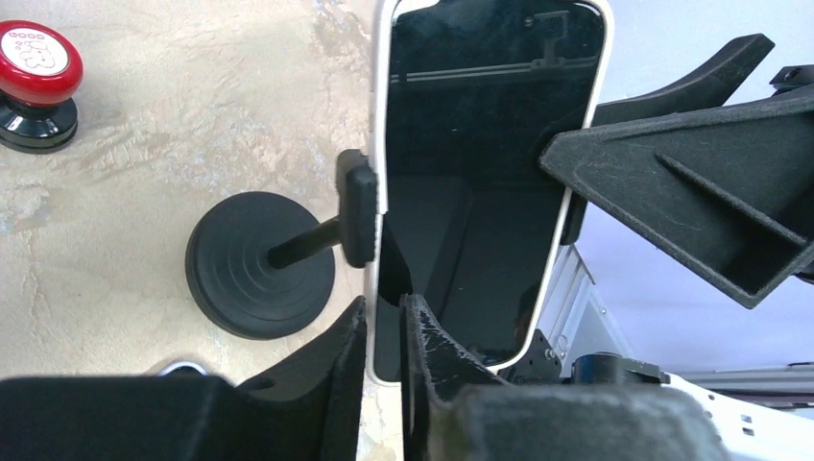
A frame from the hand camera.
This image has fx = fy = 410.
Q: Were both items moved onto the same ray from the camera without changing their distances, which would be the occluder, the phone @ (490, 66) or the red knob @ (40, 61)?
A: the phone
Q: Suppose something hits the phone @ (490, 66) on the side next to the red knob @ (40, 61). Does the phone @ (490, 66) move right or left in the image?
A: right
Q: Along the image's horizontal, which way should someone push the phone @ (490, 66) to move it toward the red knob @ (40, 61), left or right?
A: left
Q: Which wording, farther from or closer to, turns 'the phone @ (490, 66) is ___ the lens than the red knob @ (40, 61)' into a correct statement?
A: closer to
